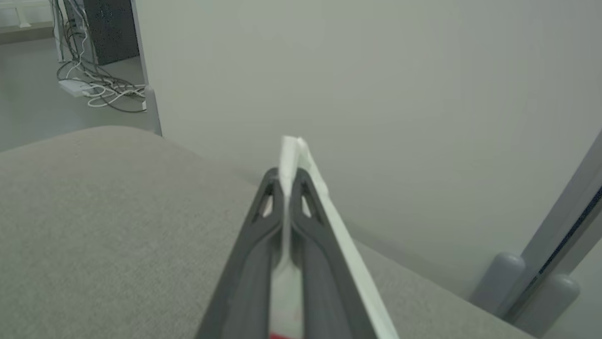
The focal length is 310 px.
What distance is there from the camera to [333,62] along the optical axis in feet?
1.670

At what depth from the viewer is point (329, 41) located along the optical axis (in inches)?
19.68

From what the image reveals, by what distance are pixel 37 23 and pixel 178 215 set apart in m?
2.075

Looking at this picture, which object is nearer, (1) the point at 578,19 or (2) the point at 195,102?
(1) the point at 578,19

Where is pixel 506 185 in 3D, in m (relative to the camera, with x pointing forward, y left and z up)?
(0.428, -0.281, -0.021)

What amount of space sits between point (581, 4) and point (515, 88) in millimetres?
103

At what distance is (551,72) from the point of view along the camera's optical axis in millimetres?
357

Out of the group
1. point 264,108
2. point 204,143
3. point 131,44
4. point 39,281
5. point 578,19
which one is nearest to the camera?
point 39,281

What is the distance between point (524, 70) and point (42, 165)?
572mm

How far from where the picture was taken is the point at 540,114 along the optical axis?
0.377 meters

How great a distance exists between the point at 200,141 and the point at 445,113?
60.2 cm

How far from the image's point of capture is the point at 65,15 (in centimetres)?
125.6

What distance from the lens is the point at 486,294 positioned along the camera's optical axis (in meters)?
0.486

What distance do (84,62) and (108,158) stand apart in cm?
131.0

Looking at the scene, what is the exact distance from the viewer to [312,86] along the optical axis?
54.9 centimetres

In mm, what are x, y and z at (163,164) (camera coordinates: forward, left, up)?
(364, 165, 6)

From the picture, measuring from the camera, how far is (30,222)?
25.3 cm

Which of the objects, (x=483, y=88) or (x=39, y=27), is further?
(x=39, y=27)

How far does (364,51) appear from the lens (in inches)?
18.69

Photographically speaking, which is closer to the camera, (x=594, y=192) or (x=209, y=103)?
(x=594, y=192)

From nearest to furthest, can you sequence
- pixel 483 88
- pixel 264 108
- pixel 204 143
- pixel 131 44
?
pixel 483 88
pixel 264 108
pixel 204 143
pixel 131 44

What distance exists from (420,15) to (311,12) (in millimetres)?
176

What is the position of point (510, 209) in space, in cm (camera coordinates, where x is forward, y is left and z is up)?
(43.6, -29.1, -5.6)
